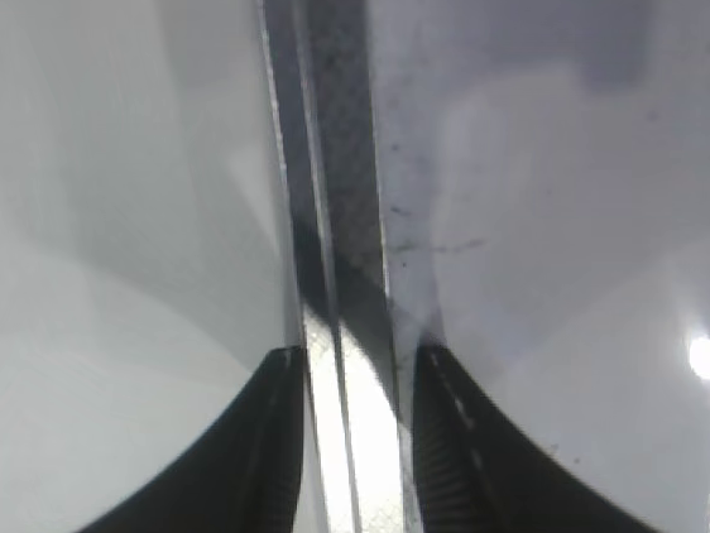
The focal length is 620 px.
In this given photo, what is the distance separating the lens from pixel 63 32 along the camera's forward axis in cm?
9.6

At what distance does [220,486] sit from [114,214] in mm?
56

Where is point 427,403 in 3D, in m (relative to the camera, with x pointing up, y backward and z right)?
(-0.022, -0.104, 0.012)

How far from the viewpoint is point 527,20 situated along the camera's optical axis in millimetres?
106

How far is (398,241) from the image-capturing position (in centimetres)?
11.9

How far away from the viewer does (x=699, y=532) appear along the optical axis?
0.518 feet

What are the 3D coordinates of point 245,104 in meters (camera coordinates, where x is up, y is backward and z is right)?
(0.028, -0.105, -0.019)

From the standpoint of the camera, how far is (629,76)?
4.40 inches

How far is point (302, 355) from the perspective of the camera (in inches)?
4.70

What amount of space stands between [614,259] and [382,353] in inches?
1.98

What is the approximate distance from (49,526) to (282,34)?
11.3cm

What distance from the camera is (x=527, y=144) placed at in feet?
0.37

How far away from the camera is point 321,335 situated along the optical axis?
0.12 meters

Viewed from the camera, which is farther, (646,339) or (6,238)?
(646,339)

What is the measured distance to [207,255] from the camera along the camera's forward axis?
0.381ft

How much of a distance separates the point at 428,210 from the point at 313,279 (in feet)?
0.08

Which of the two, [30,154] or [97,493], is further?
[97,493]

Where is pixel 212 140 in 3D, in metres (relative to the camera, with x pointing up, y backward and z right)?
(0.022, -0.107, -0.025)

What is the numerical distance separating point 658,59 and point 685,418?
81 mm

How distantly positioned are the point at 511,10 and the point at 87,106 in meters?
0.07

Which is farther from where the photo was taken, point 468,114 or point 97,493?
point 97,493
